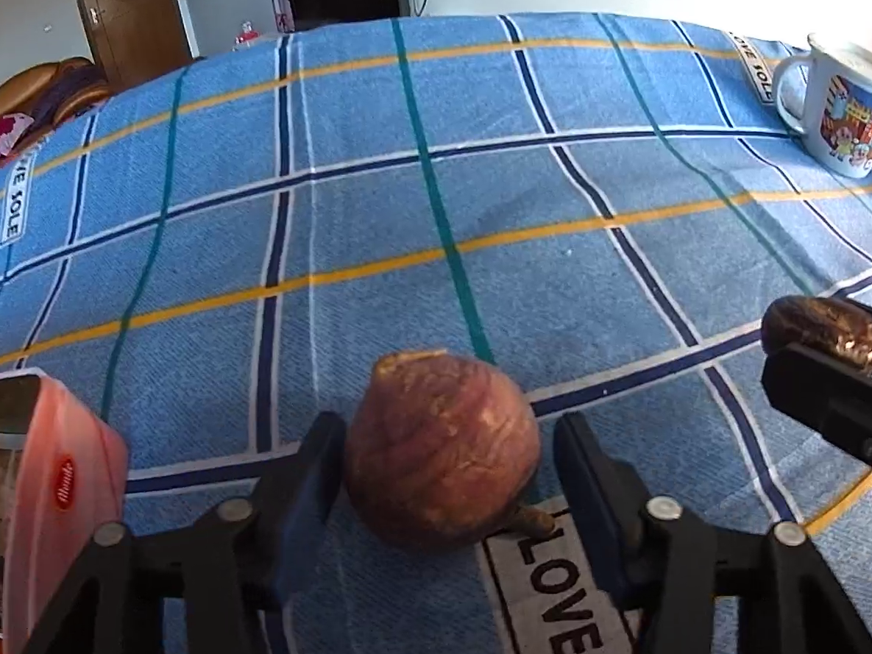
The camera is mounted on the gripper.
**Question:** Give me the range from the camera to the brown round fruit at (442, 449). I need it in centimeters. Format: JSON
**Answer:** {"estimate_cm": 8.6}

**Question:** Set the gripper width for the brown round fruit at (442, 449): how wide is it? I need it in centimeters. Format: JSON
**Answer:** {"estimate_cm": 4.4}

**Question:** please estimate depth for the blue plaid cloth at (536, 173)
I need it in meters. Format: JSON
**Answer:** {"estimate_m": 0.228}

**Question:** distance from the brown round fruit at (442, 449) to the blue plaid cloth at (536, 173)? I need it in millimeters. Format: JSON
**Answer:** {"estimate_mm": 180}

